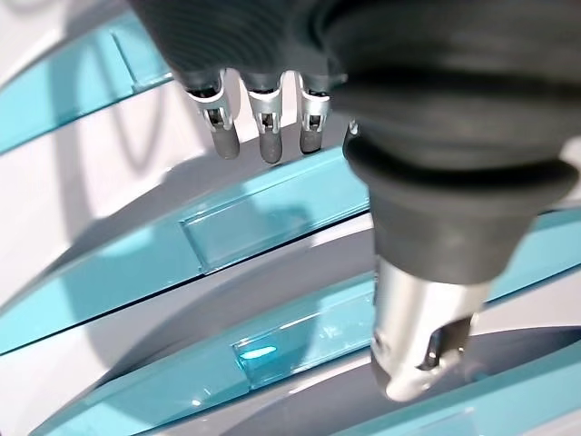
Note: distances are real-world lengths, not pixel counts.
Q: distance between the spot at pixel (61, 70) and the spot at pixel (127, 126)? 0.036 meters
Please give distance of the spot at pixel (25, 62) from the spot at pixel (128, 53). 0.045 meters
Say the depth of the spot at pixel (67, 140). 0.131 meters
